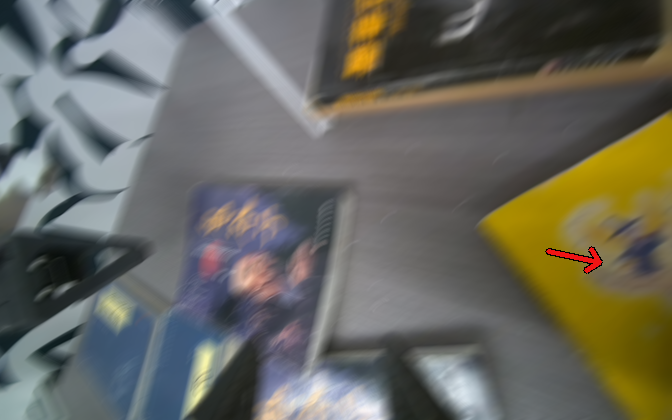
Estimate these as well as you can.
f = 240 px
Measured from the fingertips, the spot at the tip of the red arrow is 6.5 inches away.
